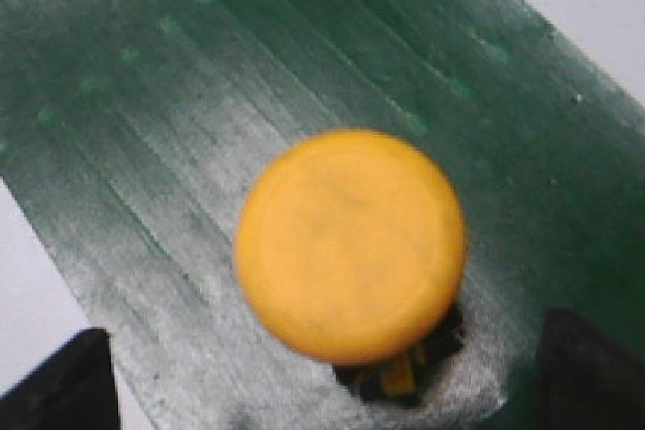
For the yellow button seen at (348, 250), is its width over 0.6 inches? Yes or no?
Yes.
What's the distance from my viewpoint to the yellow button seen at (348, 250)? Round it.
It's about 13 centimeters away.
